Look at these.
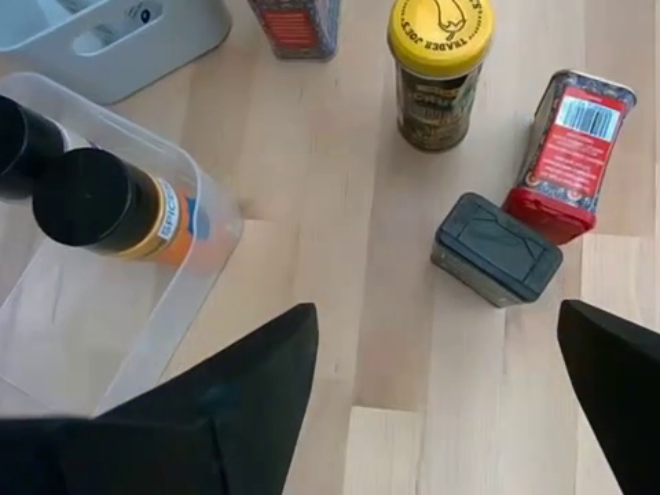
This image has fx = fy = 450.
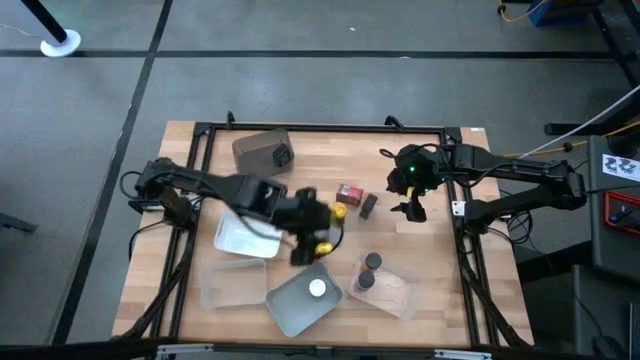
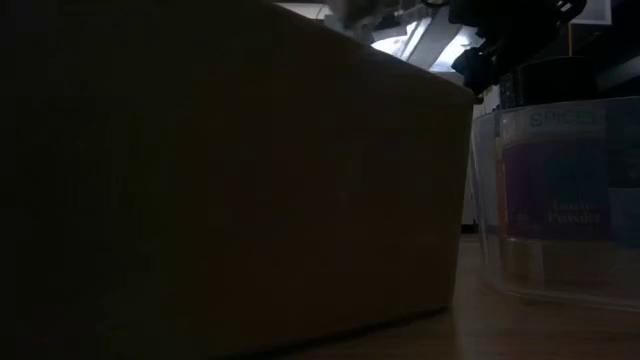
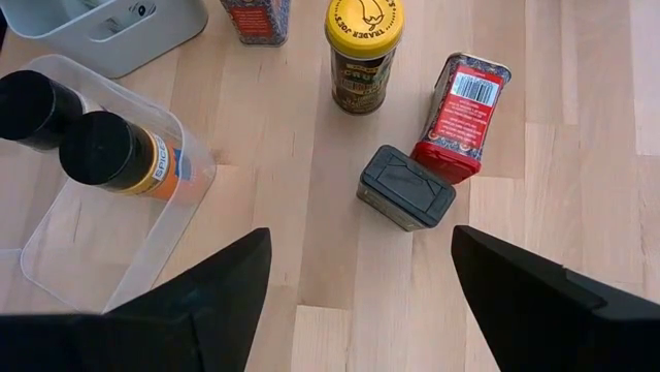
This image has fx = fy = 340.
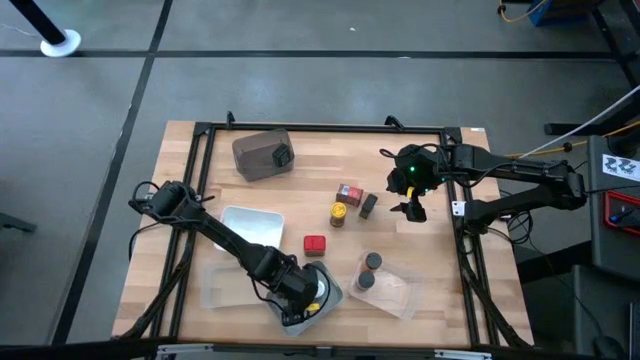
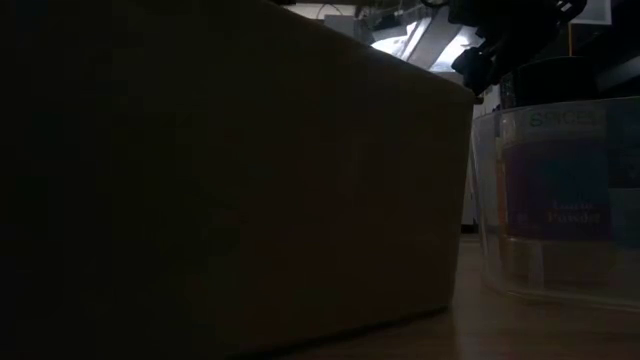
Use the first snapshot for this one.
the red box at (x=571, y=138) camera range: 235 mm
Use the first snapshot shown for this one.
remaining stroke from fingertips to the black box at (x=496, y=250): 105 mm
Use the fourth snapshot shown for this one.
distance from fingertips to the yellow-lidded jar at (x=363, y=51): 140 mm
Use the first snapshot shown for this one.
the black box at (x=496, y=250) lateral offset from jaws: 39 mm to the right
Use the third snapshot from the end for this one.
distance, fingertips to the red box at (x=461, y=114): 165 mm
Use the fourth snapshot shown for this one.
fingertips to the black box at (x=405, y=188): 114 mm
